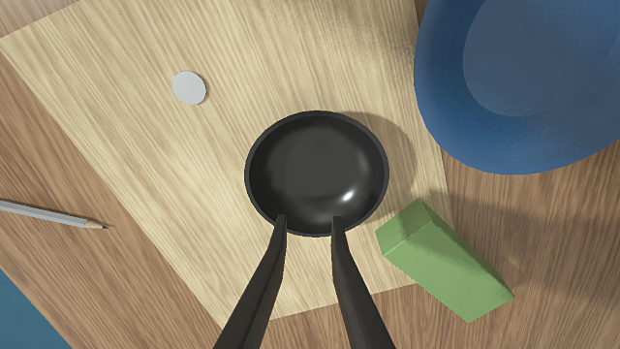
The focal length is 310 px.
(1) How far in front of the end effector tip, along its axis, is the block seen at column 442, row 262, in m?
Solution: About 0.046 m, forward only.
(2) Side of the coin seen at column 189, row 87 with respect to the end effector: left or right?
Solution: Easy: left.
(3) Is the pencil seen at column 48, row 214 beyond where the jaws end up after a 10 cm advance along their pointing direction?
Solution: no
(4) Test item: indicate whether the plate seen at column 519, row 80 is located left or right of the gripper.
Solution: Right for the plate seen at column 519, row 80.
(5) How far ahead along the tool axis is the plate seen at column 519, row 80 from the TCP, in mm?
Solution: 71 mm.
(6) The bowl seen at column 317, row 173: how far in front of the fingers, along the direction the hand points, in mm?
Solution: Roughly 68 mm.
